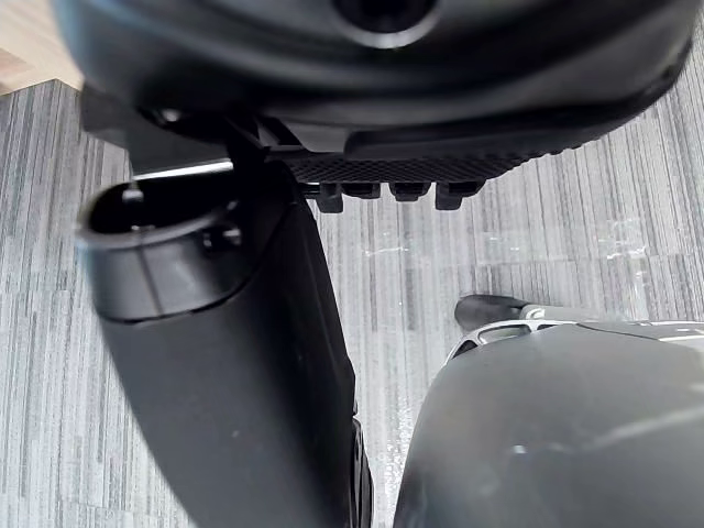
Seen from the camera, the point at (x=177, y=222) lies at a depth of 3.5 cm.
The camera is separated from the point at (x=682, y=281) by 50.6 cm.
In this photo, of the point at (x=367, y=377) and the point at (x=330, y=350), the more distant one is the point at (x=367, y=377).
